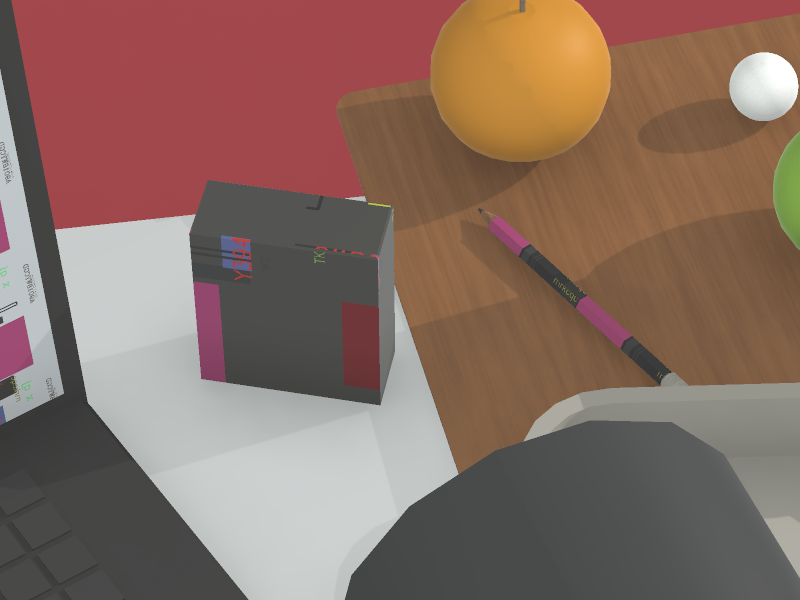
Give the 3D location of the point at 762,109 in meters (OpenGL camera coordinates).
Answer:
(0.149, 0.079, -1.245)

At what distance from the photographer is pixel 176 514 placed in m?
1.11

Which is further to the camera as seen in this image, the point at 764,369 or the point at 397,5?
the point at 397,5

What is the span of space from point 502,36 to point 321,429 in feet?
0.58

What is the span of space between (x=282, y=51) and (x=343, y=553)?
0.56 metres

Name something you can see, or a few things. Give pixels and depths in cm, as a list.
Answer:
- ball (763, 86): 124.0 cm
- box (294, 291): 111.9 cm

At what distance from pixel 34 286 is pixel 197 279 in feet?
0.21

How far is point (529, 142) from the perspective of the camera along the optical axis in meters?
1.21

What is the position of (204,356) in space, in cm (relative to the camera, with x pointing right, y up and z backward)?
(-7.5, -2.2, -115.6)

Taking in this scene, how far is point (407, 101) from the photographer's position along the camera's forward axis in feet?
4.17

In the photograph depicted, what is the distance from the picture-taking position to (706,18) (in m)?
1.65

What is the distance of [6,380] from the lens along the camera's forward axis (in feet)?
3.66

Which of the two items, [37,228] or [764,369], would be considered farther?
[764,369]

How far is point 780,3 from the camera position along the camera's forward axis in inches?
65.06

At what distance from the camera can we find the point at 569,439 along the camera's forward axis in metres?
0.68

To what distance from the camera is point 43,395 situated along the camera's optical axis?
1.13 metres

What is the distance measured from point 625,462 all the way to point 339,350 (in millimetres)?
470

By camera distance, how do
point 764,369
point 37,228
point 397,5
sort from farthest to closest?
point 397,5 > point 764,369 > point 37,228
